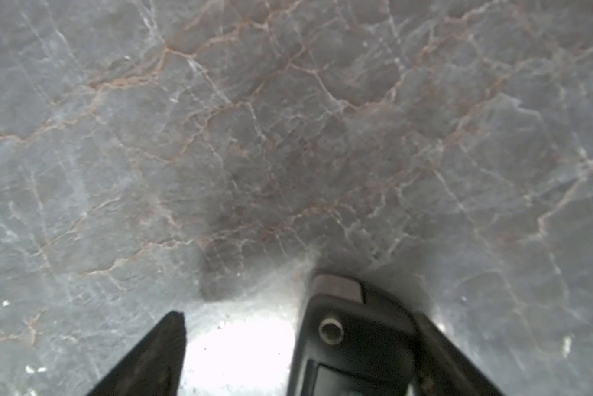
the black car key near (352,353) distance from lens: 0.076 meters
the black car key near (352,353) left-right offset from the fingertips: 0.014 meters right
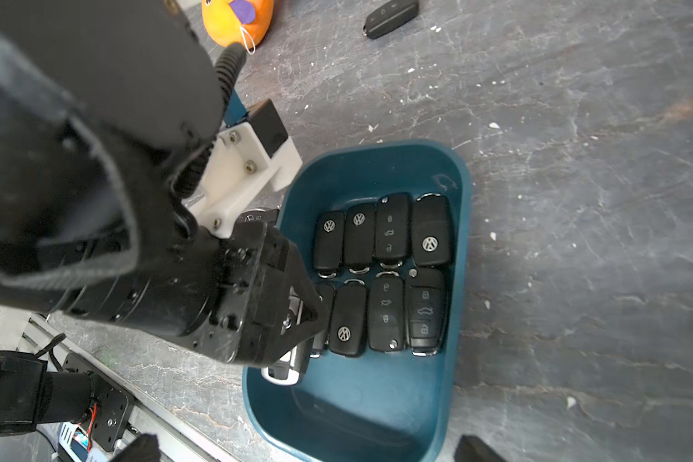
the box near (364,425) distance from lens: 0.267 meters
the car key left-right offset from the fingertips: 0.020 meters left
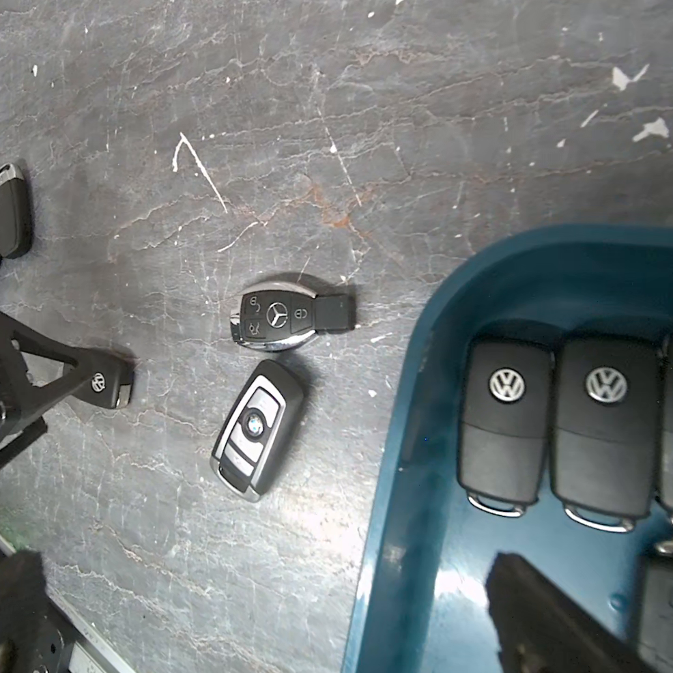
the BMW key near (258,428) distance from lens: 0.249 meters
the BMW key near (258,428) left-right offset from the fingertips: 0.010 meters left
